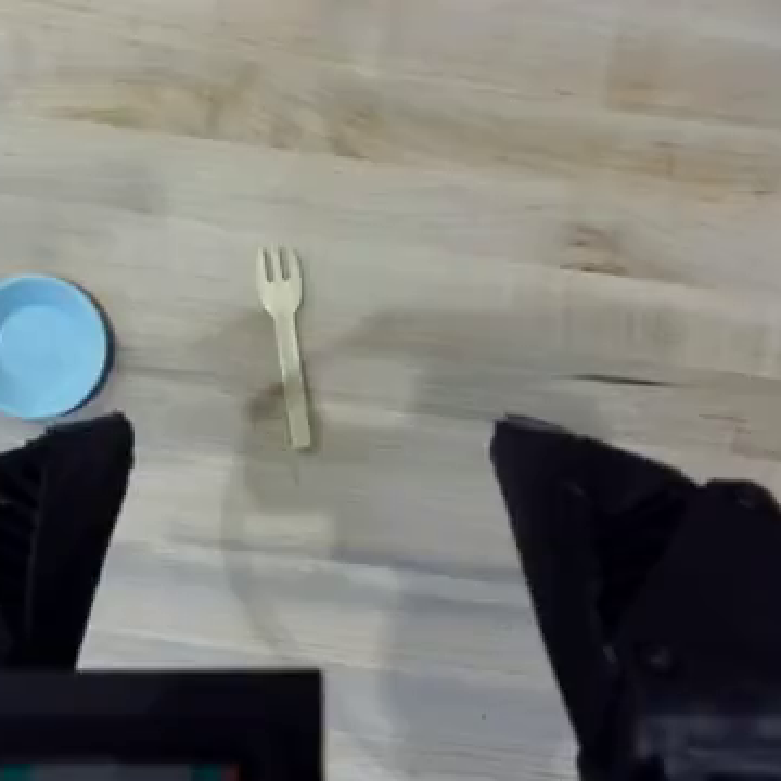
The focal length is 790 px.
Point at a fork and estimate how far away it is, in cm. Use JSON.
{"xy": [283, 346], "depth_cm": 43.9}
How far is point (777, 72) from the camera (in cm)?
44.3
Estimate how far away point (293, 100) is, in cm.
44.2
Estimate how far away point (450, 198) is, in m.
0.44
